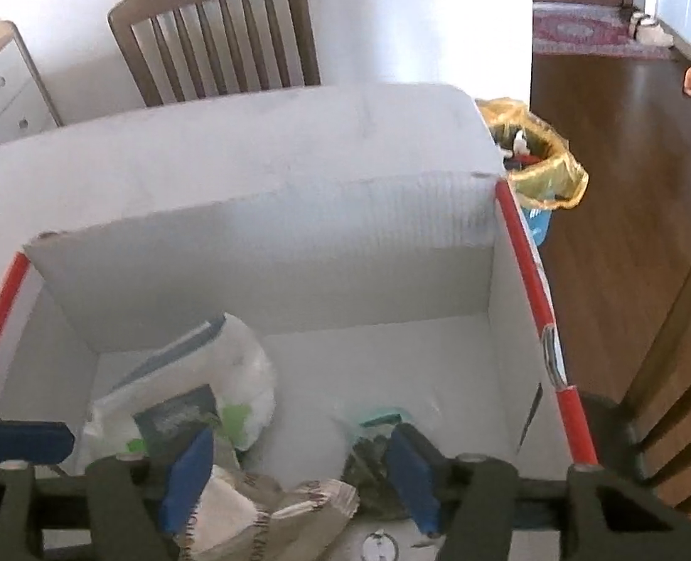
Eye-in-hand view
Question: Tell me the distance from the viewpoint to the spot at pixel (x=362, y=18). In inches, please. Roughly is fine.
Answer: 45 in

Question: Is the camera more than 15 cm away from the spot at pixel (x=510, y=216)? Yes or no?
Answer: Yes

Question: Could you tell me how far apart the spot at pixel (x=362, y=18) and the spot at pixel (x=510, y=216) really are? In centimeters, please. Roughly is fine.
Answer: 109 cm

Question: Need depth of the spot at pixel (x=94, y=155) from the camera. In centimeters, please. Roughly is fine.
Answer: 55 cm

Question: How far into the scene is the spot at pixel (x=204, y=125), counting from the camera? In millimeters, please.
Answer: 548 mm

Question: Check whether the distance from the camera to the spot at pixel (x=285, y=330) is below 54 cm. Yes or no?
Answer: Yes

